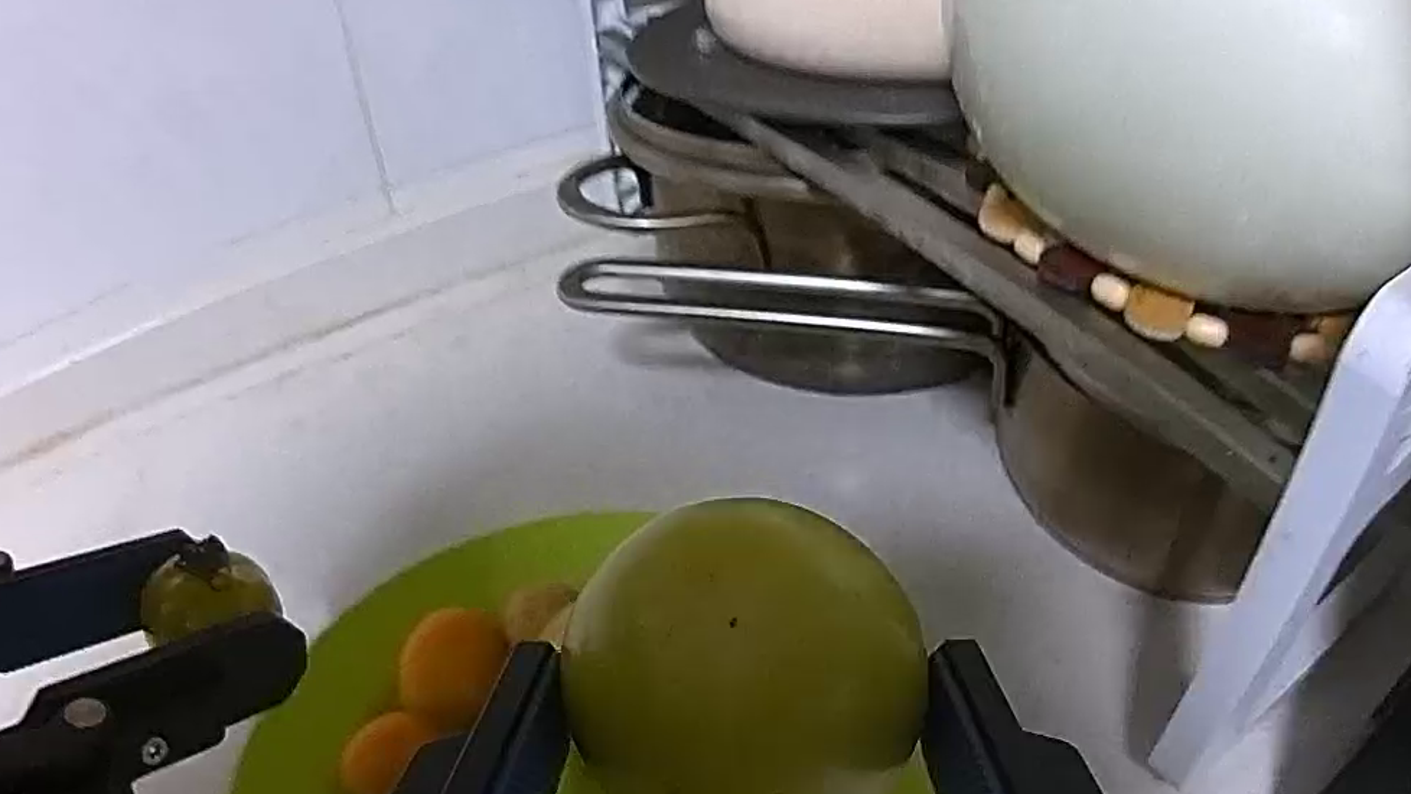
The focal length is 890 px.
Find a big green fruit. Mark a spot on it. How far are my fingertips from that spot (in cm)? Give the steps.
Where the fingertips would meet: pixel (754, 664), depth: about 12.9 cm
Big green fruit: pixel (743, 661), depth: about 9.5 cm
Ahead = object depth - fingertip depth = 9.5 - 12.9 = -3.4 cm
Right of the fingertips: about -0.1 cm
Down from the fingertips: about -1.0 cm
Total distance = sqrt(ahead^2 + right^2 + down^2) = sqrt((-3.4)^2 + (-0.1)^2 + (-1.0)^2) = 3.5 cm
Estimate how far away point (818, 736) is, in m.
0.094
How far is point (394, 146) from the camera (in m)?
0.422
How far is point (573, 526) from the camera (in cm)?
30.1
